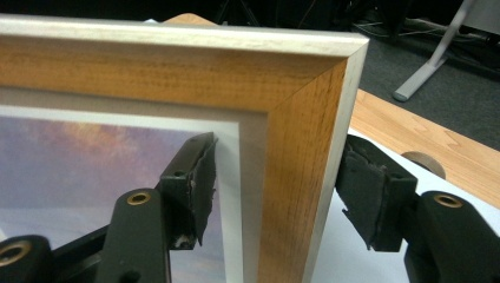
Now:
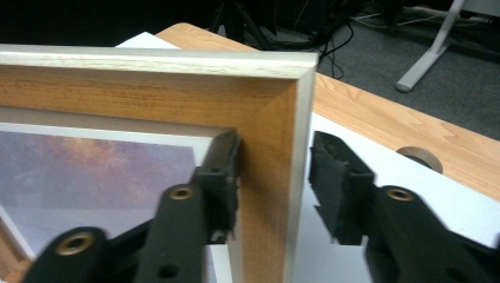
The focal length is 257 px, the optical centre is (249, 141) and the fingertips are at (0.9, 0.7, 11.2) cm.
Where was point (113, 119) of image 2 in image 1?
[126, 101]
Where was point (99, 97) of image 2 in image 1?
[113, 75]
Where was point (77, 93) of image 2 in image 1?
[86, 71]
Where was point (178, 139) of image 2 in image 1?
[200, 125]
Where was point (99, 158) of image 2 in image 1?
[104, 146]
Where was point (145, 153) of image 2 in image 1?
[159, 141]
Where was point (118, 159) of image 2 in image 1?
[127, 147]
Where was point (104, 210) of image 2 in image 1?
[106, 204]
